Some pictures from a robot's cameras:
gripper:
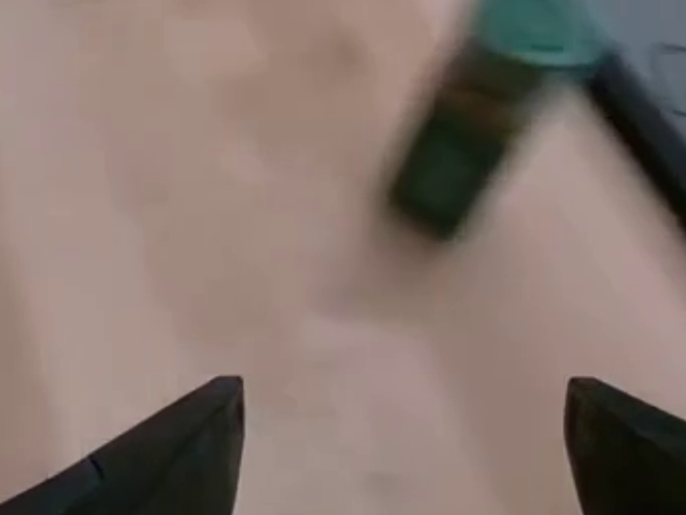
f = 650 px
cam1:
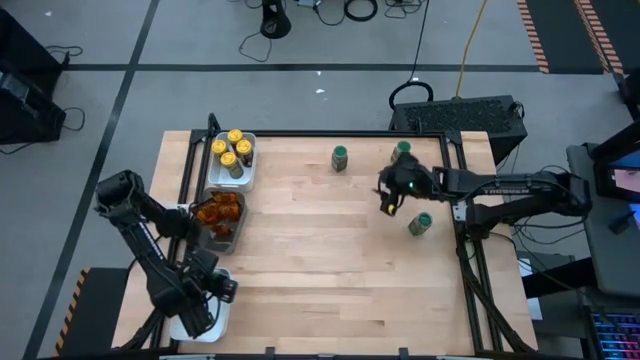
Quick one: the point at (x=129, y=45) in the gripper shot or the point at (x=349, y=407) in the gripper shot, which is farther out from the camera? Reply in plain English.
Looking at the point at (x=349, y=407) in the gripper shot and the point at (x=129, y=45) in the gripper shot, the one further back is the point at (x=129, y=45) in the gripper shot.
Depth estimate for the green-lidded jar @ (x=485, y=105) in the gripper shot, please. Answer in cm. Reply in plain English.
The distance from the camera to the green-lidded jar @ (x=485, y=105) in the gripper shot is 22.8 centimetres.
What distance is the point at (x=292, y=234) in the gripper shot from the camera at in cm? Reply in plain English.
The image puts the point at (x=292, y=234) in the gripper shot at a depth of 28.1 centimetres.
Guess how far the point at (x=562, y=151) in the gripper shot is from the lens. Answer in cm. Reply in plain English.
Judging by eye, the point at (x=562, y=151) in the gripper shot is 34.0 centimetres from the camera.
